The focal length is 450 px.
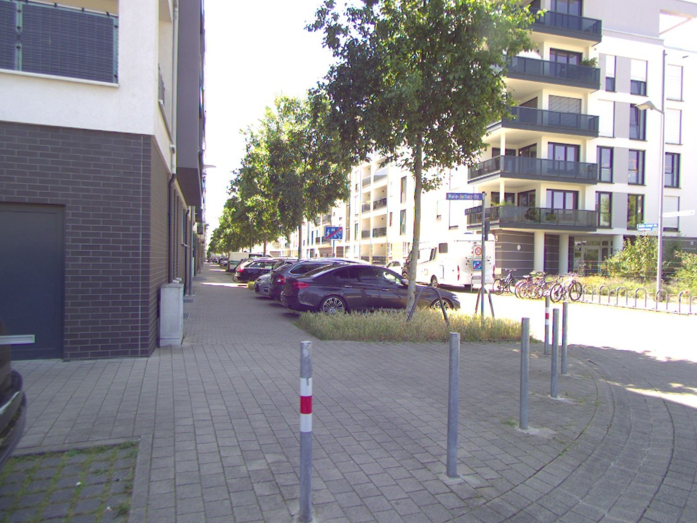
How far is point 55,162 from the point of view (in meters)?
5.57

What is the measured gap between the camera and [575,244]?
1530 inches

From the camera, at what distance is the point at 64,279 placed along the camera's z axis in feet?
18.6

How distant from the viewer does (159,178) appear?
7.84 metres

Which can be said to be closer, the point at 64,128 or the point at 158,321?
the point at 64,128

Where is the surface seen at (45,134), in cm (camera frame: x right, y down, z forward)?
(-394, -159, 554)

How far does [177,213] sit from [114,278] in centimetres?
744

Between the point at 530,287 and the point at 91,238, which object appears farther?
the point at 530,287

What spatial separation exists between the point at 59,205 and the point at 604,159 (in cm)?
3312

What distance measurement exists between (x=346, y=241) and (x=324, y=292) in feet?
149

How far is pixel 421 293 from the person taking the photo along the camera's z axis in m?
11.7

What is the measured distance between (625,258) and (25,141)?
23732 millimetres

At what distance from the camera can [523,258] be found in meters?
29.7

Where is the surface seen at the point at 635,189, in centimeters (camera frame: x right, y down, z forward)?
(1897, -459, 3087)

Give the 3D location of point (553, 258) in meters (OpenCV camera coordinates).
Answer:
(14.45, -0.24, 32.56)

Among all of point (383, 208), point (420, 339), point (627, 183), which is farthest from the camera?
point (383, 208)

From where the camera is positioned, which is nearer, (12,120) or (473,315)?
(12,120)

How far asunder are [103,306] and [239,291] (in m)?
10.9

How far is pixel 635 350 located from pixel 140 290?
825cm

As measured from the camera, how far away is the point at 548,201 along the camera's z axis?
95.8 feet

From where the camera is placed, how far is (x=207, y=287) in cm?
1832

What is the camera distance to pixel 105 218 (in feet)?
19.2

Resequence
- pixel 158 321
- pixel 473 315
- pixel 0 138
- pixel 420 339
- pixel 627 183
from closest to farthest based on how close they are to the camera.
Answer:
pixel 0 138
pixel 158 321
pixel 420 339
pixel 473 315
pixel 627 183
